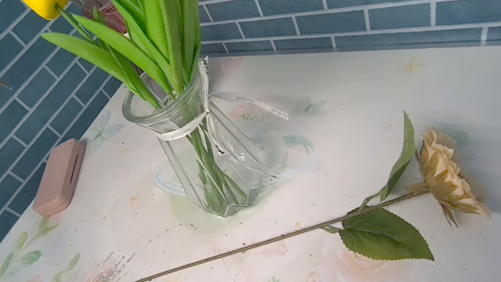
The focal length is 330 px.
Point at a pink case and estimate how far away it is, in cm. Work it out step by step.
Location: (59, 178)
Endpoints: (47, 216), (73, 139)
Size in the image = √((73 − 47)² + (216 − 139)²) = 81 px
Physical size ≈ 15.7 cm
Depth = focal length × physical size ÷ size in the image = 330 × 15.7 ÷ 81 = 64.0 cm
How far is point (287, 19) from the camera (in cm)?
56.7
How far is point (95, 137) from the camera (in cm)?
72.1
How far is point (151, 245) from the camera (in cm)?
48.1
